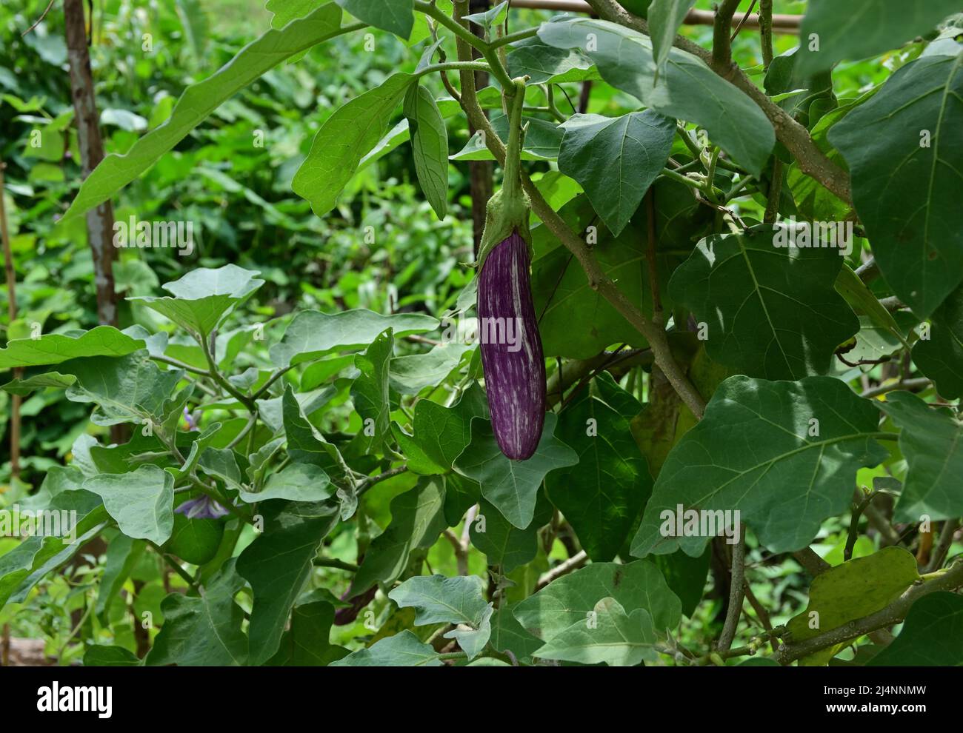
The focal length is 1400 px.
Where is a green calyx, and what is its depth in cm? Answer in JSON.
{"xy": [510, 192], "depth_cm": 89.3}
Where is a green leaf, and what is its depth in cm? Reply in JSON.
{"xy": [764, 463], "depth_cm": 87.3}
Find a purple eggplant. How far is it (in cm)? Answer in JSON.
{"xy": [510, 348], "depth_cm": 90.6}
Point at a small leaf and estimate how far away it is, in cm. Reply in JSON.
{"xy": [429, 146], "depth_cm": 97.9}
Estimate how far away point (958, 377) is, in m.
0.917
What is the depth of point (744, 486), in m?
0.869
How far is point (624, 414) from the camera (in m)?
1.102
